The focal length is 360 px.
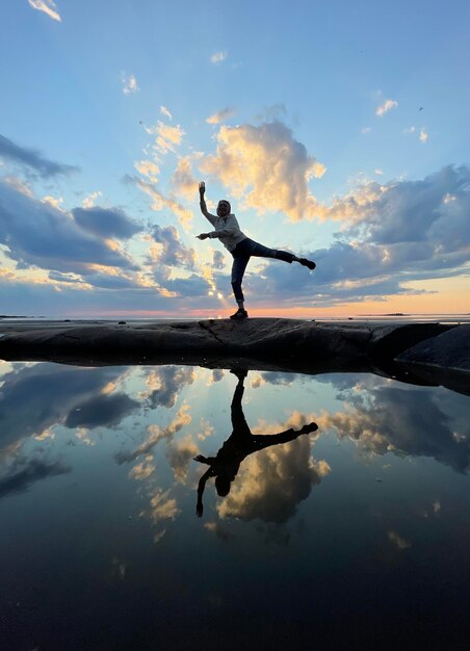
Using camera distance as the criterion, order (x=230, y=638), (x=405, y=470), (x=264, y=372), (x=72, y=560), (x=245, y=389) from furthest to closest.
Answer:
(x=264, y=372) → (x=245, y=389) → (x=405, y=470) → (x=72, y=560) → (x=230, y=638)

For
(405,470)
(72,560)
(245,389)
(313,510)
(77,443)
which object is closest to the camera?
(72,560)

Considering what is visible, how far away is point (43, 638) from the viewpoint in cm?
87

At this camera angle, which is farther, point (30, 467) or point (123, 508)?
point (30, 467)

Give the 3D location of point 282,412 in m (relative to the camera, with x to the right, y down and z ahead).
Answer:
(0.38, 0.70, 2.89)

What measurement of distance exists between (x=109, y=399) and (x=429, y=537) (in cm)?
278

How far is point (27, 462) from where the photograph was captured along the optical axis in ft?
6.41

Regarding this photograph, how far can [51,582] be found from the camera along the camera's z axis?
104 cm

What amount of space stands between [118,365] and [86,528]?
14.6 ft

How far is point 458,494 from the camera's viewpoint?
62.6 inches

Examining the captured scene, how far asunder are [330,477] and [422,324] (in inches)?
229

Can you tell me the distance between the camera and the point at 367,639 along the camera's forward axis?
2.77ft

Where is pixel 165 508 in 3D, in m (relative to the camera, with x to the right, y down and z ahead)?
(-0.28, 0.74, 1.46)

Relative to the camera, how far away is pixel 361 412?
288 centimetres

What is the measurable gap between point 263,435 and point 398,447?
814 millimetres

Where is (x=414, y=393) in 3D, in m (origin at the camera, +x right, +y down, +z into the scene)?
(1.78, 0.68, 3.58)

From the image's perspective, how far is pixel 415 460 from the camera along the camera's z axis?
197 cm

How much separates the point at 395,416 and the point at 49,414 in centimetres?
274

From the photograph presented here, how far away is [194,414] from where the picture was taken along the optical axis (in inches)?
113

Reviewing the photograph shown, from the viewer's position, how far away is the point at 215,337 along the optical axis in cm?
729

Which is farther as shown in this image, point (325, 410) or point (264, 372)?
point (264, 372)

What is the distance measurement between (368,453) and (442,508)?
0.57 meters

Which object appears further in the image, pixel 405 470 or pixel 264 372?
pixel 264 372
